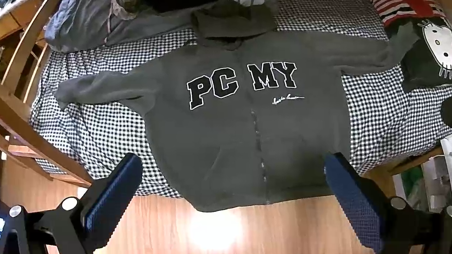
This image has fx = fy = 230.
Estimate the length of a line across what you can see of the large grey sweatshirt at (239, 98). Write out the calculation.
Physical size ≈ 55.5 cm
Opposite edges: (232, 41), (254, 204)
Size in pixels = √((254 − 232)² + (204 − 41)²) = 164 px
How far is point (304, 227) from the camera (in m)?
0.906
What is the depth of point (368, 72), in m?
0.706
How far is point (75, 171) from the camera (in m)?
0.570
